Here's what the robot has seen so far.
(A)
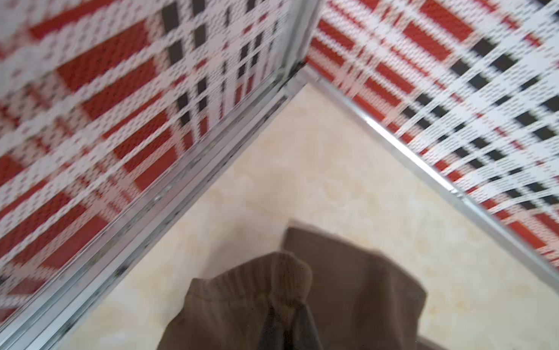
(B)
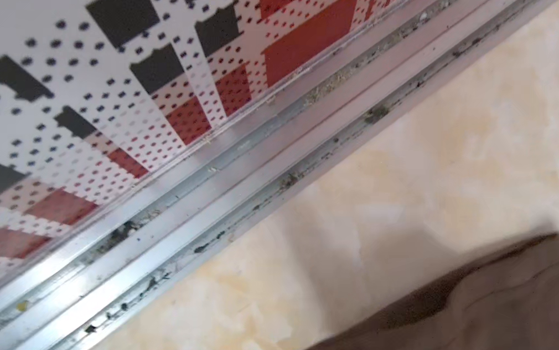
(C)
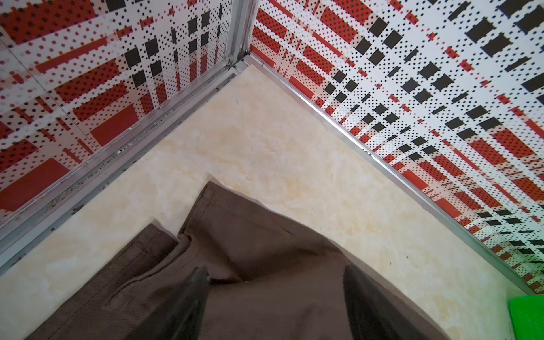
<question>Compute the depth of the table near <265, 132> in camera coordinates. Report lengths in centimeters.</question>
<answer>36.1 cm</answer>
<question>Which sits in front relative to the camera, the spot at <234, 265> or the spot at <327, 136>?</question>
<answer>the spot at <234, 265></answer>
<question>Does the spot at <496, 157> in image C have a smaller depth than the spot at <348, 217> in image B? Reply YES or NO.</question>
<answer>NO</answer>
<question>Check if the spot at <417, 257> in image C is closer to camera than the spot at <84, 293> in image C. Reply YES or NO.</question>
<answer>NO</answer>
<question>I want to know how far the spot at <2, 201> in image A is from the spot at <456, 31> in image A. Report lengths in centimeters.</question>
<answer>47.8 cm</answer>
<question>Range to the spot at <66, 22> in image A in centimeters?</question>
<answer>14.6 cm</answer>
